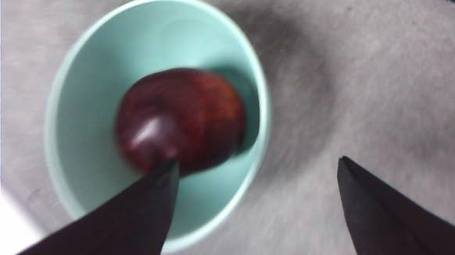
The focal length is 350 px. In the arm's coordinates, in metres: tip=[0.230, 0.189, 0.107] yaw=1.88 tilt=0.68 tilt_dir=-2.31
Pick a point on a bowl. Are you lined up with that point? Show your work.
Bowl: at (155, 33)
Spot straight below the gripper: (310, 166)
Error right in the image ≈ -0.077 m
Error up in the image ≈ 0.072 m
Image right, in the arm's axes = (cos(yaw), sin(yaw)) = (cos(1.88), sin(1.88)) = (-0.304, 0.953)
Image up, in the arm's axes = (-sin(yaw), cos(yaw)) = (-0.953, -0.304)
Move = error right * image right + error up * image up = -0.077 * (-0.304, 0.953) + 0.072 * (-0.953, -0.304) = (-0.045, -0.095) m
New position = tip + move = (0.230, 0.189) + (-0.045, -0.095) = (0.185, 0.094) m
Length of the move = sqrt((-0.045)^2 + (-0.095)^2) = 0.105 m
Lined up (within 0.02 m)? 0.105 >= 0.02, so no
